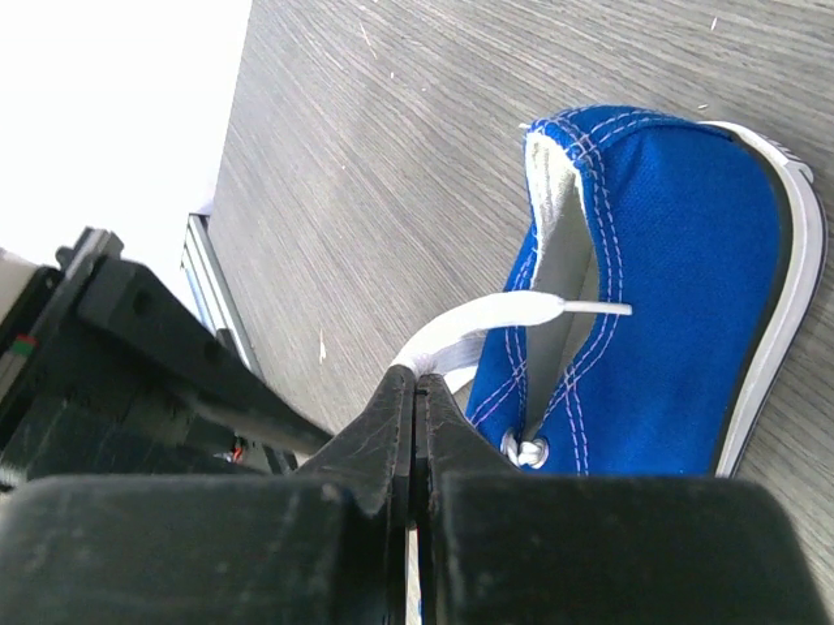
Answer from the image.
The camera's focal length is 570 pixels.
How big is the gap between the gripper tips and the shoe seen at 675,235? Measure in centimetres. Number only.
7.3
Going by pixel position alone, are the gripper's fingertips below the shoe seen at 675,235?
yes
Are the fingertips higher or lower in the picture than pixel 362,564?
higher
